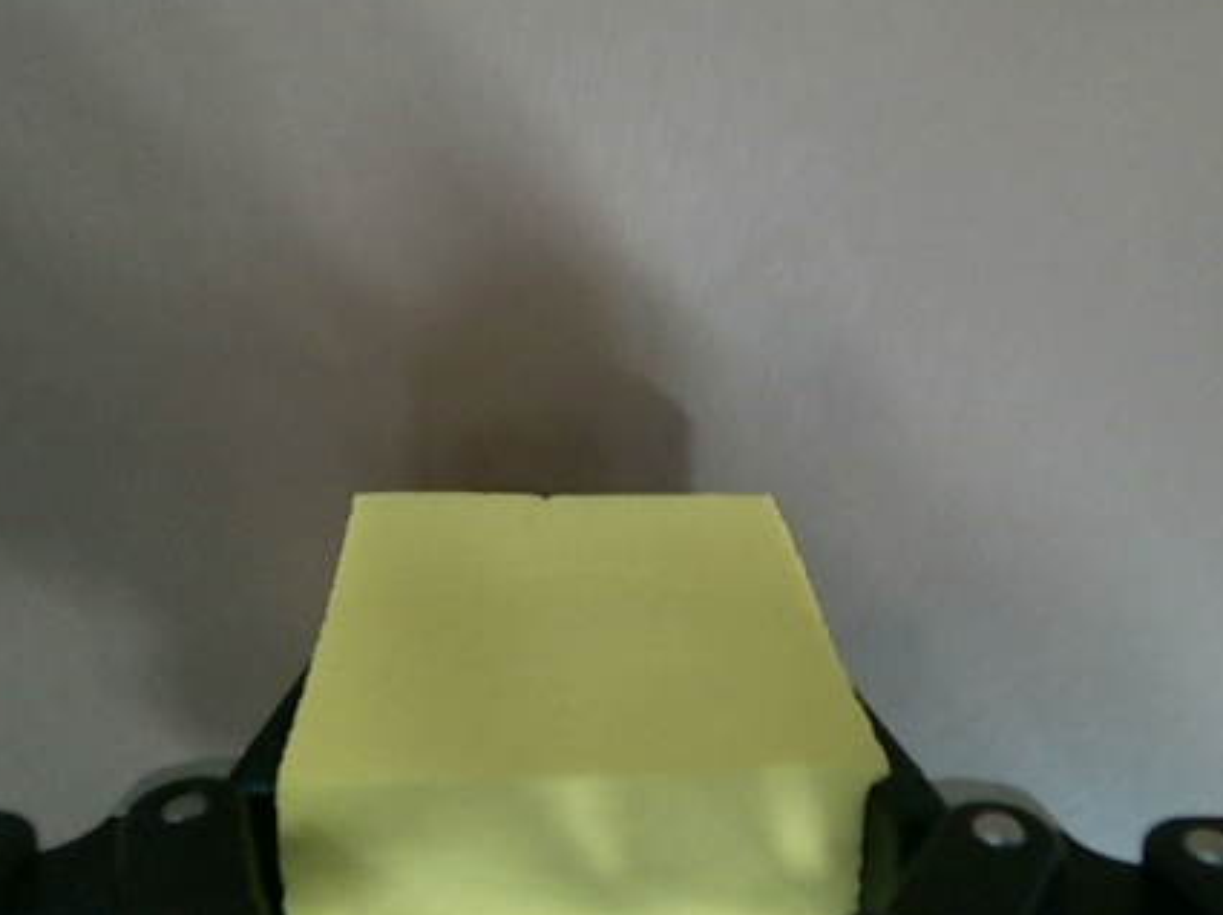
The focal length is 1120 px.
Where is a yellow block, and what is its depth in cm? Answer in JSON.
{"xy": [582, 761], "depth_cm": 11.4}
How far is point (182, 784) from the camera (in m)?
0.120
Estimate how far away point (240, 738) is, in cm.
17.9
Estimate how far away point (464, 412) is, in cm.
17.2
